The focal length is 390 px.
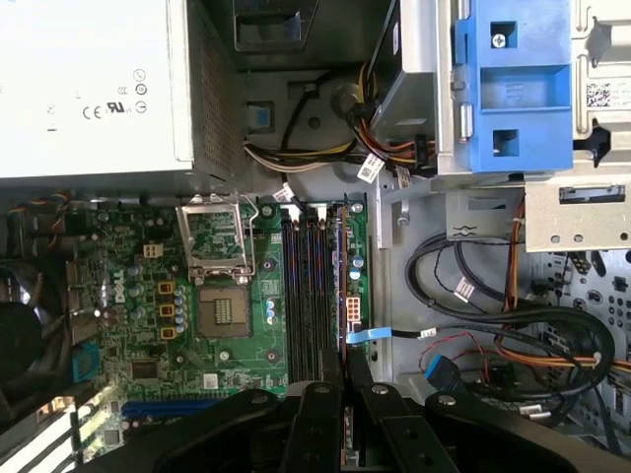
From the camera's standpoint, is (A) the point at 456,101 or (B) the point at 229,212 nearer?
(A) the point at 456,101

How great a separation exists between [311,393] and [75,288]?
284 millimetres

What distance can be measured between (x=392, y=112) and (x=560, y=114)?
0.307 feet

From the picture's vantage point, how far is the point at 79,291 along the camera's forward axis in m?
0.315

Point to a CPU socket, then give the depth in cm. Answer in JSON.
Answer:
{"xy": [222, 315], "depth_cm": 31.6}

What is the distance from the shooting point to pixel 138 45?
167 mm

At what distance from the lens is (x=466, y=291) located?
32.1 centimetres

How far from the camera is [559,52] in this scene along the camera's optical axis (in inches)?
6.15

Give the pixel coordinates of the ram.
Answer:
(342, 297)

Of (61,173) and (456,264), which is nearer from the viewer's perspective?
(61,173)

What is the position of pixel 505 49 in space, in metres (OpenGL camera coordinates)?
(0.076, 0.077, -0.155)

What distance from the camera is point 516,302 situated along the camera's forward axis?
0.281 meters

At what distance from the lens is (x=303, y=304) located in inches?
12.27

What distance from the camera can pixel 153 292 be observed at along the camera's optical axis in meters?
0.315

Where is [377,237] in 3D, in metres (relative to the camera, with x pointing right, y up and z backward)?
(0.050, 0.002, -0.321)

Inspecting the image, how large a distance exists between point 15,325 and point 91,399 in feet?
0.428

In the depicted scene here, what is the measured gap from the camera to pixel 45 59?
0.167 m

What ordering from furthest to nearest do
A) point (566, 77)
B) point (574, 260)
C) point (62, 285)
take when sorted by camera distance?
point (574, 260)
point (62, 285)
point (566, 77)

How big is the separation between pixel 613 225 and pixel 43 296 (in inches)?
12.48
